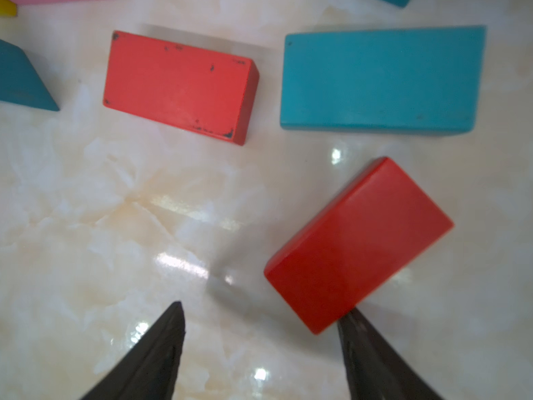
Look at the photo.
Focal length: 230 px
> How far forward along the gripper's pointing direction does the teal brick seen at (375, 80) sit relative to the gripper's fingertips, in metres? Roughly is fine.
0.02 metres
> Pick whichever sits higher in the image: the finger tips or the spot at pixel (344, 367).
the finger tips
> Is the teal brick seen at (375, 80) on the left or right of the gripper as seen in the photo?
right
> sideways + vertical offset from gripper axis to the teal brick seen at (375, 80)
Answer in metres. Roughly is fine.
0.04 metres right, 0.08 metres up
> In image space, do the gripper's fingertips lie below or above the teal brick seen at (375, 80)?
below
